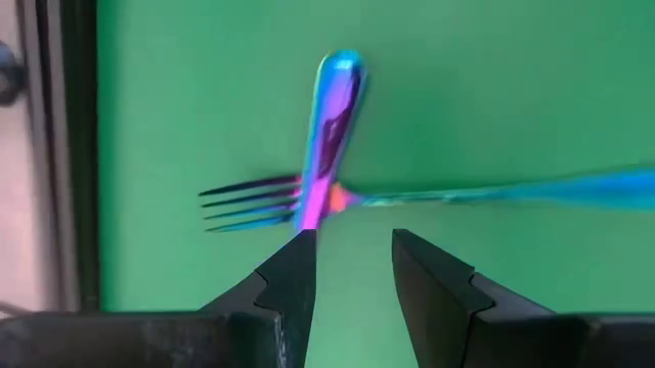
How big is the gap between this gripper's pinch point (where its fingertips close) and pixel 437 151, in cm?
5.6

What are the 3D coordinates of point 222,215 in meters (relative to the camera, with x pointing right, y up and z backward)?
(-0.054, -0.014, -0.167)

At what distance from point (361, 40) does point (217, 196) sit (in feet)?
0.325

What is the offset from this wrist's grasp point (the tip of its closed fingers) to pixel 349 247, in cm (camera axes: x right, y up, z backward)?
(-0.1, -1.0, -4.7)

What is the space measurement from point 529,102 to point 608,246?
0.068 m

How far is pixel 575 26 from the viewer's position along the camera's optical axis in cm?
11.7

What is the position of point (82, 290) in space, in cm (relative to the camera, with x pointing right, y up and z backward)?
(-14.5, -6.0, -19.1)

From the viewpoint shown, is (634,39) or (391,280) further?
(391,280)

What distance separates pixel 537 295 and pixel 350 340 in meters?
0.090

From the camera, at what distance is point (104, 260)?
0.191 meters

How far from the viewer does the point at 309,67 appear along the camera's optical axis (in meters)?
0.141

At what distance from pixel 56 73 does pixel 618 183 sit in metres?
0.246

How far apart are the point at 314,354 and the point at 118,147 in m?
0.149

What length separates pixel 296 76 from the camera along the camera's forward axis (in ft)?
0.467

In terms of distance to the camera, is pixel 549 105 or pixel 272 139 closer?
pixel 549 105

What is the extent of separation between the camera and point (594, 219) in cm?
13.2

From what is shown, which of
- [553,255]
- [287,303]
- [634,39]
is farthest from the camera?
[553,255]

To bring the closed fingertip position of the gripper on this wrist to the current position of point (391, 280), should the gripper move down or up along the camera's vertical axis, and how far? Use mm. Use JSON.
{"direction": "down", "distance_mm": 25}

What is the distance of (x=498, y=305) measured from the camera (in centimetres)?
6.0

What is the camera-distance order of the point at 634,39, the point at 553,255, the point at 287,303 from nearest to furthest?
1. the point at 287,303
2. the point at 634,39
3. the point at 553,255

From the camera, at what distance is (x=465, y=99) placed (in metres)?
0.131

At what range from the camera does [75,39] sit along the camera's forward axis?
0.507 feet

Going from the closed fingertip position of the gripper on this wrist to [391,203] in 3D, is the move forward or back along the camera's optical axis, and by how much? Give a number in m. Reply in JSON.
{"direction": "forward", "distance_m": 0.038}

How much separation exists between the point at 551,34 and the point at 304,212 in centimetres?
12.0

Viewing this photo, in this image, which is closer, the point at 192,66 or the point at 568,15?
the point at 568,15

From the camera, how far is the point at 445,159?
0.139 metres

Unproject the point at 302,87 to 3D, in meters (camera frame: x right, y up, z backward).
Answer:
(-0.012, 0.043, -0.143)
